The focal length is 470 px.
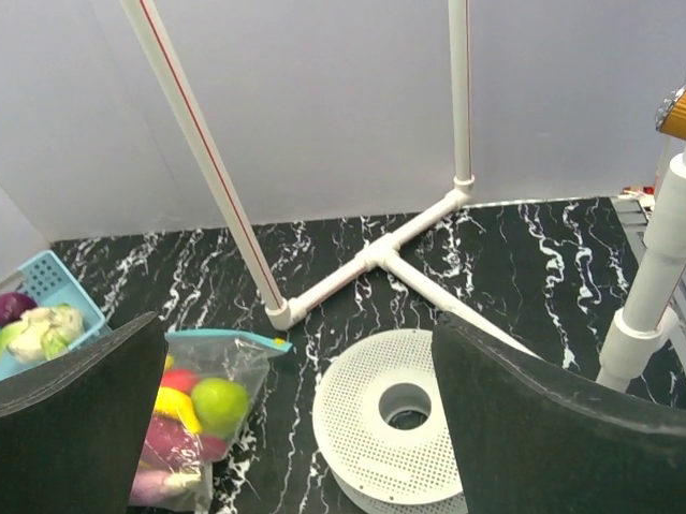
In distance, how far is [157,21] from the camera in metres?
0.40

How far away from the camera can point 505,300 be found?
65.5 cm

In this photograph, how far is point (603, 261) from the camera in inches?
26.44

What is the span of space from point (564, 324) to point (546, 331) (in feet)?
0.08

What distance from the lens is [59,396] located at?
8.0 centimetres

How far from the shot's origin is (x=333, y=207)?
0.85 meters

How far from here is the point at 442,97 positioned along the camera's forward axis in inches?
27.57

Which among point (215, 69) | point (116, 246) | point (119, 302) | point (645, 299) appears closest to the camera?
point (645, 299)

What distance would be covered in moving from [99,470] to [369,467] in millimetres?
401

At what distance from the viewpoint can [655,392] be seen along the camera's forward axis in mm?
529

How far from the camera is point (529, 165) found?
75.9cm

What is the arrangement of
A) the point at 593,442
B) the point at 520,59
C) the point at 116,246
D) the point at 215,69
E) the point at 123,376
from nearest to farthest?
the point at 593,442, the point at 123,376, the point at 520,59, the point at 215,69, the point at 116,246

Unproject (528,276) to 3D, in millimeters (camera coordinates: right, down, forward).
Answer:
(260, 27, 678)

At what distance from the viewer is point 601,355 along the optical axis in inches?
17.06

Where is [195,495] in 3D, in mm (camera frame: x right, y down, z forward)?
(-155, 251, 473)

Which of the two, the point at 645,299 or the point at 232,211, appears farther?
the point at 232,211

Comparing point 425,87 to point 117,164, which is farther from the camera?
point 117,164

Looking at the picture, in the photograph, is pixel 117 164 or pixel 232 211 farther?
pixel 117 164

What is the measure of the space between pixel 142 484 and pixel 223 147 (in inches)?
21.20

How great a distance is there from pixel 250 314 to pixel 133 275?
0.29 m

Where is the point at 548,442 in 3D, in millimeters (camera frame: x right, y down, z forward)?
(35, 32, 81)

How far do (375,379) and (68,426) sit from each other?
0.46m

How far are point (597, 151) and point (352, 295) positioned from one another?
0.43 metres
